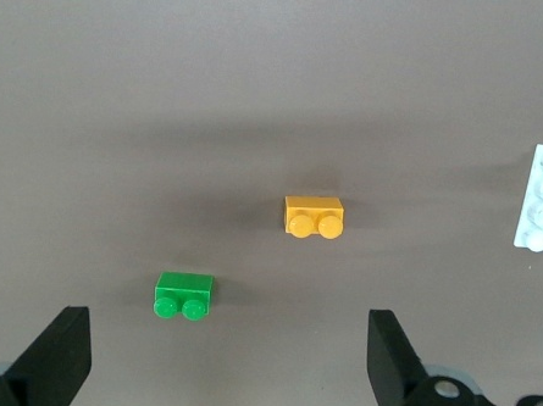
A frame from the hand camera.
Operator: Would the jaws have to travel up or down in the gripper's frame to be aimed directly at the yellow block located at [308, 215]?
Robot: Down.
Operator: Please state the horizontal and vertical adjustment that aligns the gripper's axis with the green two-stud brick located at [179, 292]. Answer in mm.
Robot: Left by 83 millimetres / down by 143 millimetres.
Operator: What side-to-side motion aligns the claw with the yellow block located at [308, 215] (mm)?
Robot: Right by 61 millimetres.
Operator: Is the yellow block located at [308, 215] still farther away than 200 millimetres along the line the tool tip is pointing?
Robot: Yes.
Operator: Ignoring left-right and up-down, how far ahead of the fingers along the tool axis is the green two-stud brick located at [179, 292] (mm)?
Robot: About 366 millimetres.
